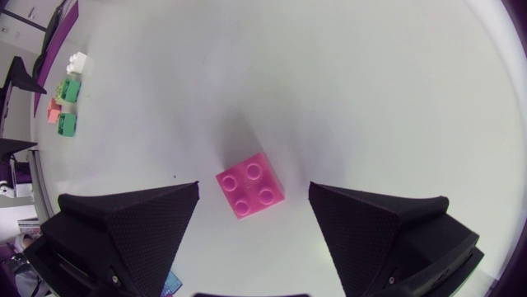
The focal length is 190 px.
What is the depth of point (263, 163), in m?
0.11
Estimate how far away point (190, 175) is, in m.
0.13
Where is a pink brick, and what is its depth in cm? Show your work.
Pixel: (250, 186)
Edges: (238, 162), (262, 209)
Span in pixels = √((262 - 238)² + (209 - 162)²) = 53 px
Actual span ≈ 3.1 cm
Distance = focal length · actual span / span in pixels = 190 · 3.1 / 53 = 11.1 cm
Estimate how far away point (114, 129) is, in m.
0.15
